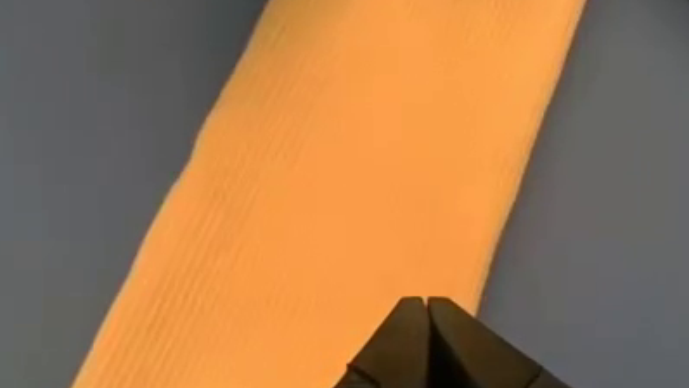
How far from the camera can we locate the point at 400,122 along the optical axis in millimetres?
213

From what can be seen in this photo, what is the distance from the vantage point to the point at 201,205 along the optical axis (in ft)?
0.718

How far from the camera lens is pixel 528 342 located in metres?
0.193

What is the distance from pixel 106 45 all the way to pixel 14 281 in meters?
0.106

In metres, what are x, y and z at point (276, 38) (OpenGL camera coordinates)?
(-0.027, 0.062, -0.231)

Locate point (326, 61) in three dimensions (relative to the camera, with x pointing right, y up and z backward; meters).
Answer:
(-0.007, 0.052, -0.225)

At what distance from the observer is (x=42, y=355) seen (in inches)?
8.83

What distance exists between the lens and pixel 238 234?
21.3 centimetres

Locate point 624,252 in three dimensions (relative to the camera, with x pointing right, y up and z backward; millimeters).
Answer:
(100, -21, -193)

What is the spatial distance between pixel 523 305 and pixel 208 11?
178 millimetres

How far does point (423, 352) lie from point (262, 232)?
0.140 meters

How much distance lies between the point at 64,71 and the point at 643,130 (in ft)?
0.784

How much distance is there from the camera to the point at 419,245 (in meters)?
0.201

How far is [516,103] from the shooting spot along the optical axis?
0.207 metres

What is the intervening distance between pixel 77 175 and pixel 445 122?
0.153 meters

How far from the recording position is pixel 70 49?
0.255 m

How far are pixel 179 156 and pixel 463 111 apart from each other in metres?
0.114

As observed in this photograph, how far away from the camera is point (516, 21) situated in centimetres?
21.3
